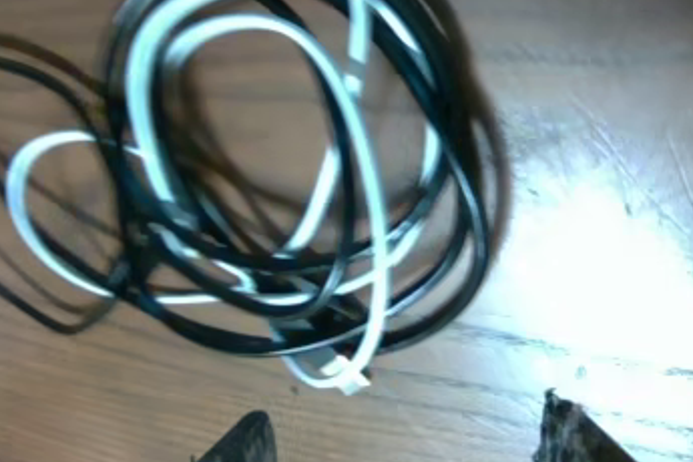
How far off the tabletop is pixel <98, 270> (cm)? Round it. 0 centimetres
